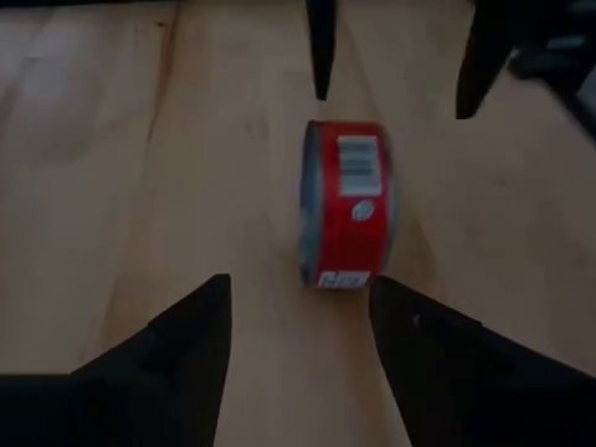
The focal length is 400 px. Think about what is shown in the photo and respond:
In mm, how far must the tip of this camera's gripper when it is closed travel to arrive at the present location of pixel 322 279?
79

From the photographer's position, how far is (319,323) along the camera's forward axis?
213 millimetres

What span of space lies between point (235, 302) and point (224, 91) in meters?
0.201

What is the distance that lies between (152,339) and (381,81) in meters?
0.339

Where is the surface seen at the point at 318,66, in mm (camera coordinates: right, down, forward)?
(7, -59, 151)

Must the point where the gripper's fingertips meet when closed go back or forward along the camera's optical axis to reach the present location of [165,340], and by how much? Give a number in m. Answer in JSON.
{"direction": "back", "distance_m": 0.044}

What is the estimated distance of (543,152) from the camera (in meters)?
0.306

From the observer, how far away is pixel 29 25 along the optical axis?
0.410 m

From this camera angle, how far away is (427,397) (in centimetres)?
7.8

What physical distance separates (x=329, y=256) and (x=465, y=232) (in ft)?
0.392

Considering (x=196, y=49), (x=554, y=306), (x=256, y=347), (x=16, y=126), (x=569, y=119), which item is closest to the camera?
(x=256, y=347)

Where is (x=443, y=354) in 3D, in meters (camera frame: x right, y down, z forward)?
(0.026, 0.023, 0.073)

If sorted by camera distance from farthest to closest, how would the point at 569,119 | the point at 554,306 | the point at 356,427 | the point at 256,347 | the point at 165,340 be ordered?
1. the point at 569,119
2. the point at 554,306
3. the point at 256,347
4. the point at 356,427
5. the point at 165,340

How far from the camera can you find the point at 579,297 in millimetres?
230

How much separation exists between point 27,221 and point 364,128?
218mm

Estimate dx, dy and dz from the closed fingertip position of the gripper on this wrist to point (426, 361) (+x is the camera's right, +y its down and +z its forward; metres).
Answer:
(0.022, 0.006, -0.032)

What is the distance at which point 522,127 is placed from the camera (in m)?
0.323

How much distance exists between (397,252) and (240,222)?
98 millimetres

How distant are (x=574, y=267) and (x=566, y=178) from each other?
7.8 cm

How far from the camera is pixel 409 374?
85 mm

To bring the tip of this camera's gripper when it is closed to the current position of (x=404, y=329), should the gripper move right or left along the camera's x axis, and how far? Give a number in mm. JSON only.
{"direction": "right", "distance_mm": 20}

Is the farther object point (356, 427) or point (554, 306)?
point (554, 306)

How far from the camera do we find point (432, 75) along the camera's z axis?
1.204 feet

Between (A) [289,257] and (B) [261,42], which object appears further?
(B) [261,42]

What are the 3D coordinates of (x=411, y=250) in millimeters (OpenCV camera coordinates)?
(68, 16, 246)

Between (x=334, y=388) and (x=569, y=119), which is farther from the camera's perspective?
(x=569, y=119)

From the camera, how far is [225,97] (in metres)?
0.337
